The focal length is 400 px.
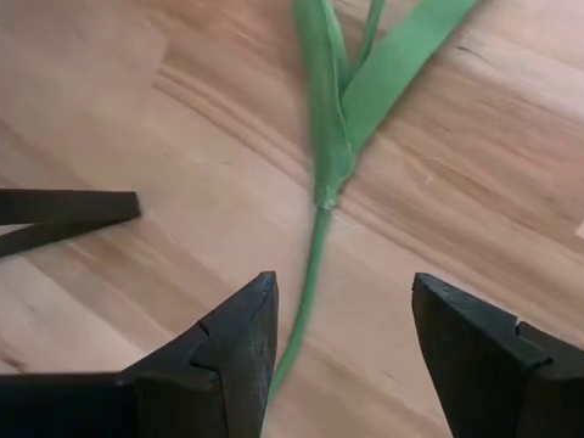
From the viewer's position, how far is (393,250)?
0.141 meters

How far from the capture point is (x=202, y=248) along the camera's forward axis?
168 mm

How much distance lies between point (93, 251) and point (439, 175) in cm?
15.8

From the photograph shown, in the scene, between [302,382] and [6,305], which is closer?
[302,382]

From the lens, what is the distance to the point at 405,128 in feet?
0.452

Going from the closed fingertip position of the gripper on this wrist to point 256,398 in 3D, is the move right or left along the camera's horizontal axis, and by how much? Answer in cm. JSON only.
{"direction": "left", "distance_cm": 2.4}

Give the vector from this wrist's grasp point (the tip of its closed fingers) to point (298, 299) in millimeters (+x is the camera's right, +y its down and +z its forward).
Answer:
(-14, 13, 46)

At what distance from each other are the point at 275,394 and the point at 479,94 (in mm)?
136

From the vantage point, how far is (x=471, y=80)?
0.130 m

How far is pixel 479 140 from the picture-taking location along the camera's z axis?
13.0 cm

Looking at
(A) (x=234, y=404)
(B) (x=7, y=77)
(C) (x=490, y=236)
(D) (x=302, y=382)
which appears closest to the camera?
(A) (x=234, y=404)

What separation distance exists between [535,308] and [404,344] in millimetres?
46

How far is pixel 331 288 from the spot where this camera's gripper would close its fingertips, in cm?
4.2

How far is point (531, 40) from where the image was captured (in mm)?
123

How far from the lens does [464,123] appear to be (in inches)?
5.16

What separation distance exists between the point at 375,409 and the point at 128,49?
0.595 ft

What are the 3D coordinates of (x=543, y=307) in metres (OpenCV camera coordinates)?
(0.083, 0.029, 0.125)

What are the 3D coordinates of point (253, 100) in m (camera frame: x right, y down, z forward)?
(-0.015, -0.047, 0.157)

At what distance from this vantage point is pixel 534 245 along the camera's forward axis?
125 mm

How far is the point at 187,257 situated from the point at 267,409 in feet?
0.232

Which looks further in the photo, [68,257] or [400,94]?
[68,257]

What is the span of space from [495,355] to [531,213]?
0.080 metres

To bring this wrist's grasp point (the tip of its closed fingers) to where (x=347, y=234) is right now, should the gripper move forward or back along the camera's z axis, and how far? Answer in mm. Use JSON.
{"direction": "forward", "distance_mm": 38}

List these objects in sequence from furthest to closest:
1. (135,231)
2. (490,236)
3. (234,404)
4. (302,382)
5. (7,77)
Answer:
(7,77)
(135,231)
(302,382)
(490,236)
(234,404)

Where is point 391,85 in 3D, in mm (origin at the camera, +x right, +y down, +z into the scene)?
(33, -45, 130)

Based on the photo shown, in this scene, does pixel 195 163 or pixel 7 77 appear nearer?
pixel 195 163

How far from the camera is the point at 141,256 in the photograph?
17.9cm
